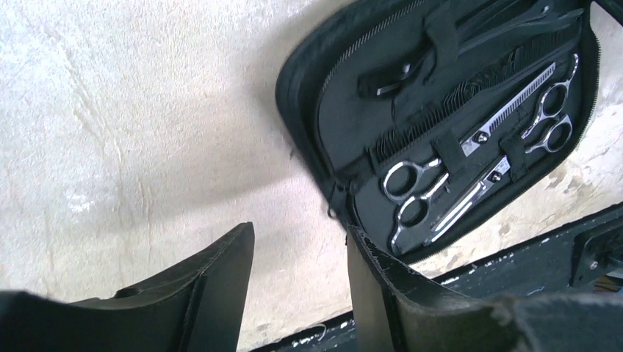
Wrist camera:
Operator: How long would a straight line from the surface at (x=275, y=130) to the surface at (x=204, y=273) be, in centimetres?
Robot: Approx. 10.2 centimetres.
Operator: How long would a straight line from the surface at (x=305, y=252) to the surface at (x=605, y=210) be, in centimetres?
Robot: Approx. 33.6 centimetres.
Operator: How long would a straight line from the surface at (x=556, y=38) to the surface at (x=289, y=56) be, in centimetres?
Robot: Approx. 17.9 centimetres.
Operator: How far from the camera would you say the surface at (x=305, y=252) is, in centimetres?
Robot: Approx. 21.2 centimetres.
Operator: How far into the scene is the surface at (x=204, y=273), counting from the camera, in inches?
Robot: Approx. 3.3 inches.
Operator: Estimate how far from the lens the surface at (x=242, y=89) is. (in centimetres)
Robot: Approx. 15.8 centimetres.
